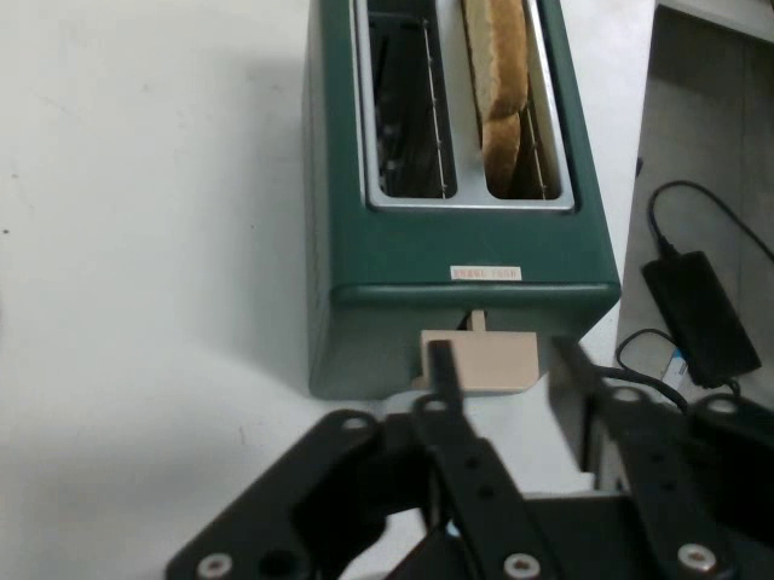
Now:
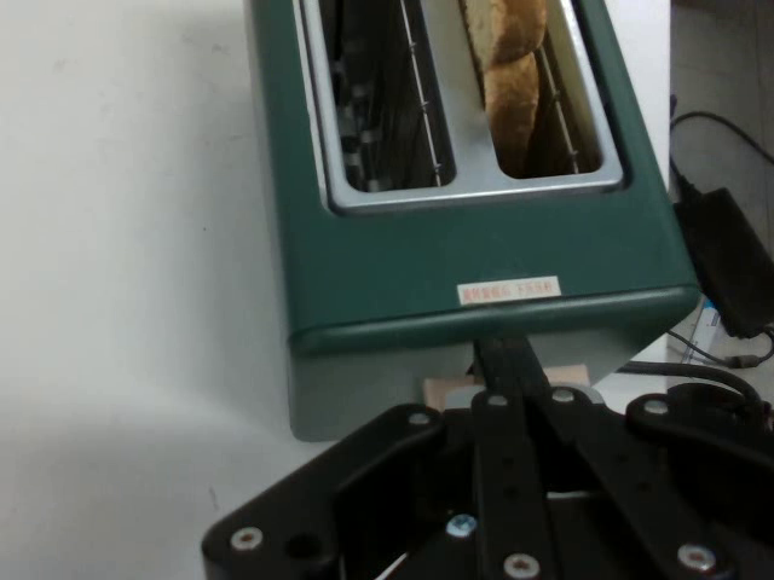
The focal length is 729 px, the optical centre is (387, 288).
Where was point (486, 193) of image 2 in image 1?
[477, 207]
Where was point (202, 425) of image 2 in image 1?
[239, 380]
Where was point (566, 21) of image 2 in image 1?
[546, 94]
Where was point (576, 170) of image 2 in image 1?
[543, 199]
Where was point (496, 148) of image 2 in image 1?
[487, 176]
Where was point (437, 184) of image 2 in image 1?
[442, 197]
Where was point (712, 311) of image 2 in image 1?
[681, 361]
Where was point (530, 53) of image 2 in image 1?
[515, 113]
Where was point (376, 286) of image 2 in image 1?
[395, 262]
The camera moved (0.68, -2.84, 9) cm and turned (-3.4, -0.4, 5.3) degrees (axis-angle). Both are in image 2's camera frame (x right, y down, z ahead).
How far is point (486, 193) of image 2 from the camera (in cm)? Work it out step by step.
Match in image 1: (477, 207)
Lens distortion: small
Corrected for the turn = (477, 207) rotated by (3.4, 0.4, -5.3) degrees = (473, 155)
Disparity in y = 155 - 193 = -38 px
Pixels from centre = 155 - 288 = -133 px
Depth = (focal length * move down - pixels from centre * move ahead) / disparity = (729 * (-2.84) - (-133) * 9) / (-38) = (-2070.36 - (-1197)) / (-38) = -873.36 / (-38) = 23.0 cm
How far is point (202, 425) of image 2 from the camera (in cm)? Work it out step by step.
Match in image 1: (239, 380)
Lens distortion: small
Corrected for the turn = (239, 380) rotated by (3.4, 0.4, -5.3) degrees = (252, 349)
Disparity in y = 349 - 425 = -76 px
Pixels from centre = 349 - 288 = 61 px
Depth = (focal length * move down - pixels from centre * move ahead) / disparity = (729 * (-2.84) - 61 * 9) / (-76) = (-2070.36 - 549) / (-76) = -2619.36 / (-76) = 34.5 cm
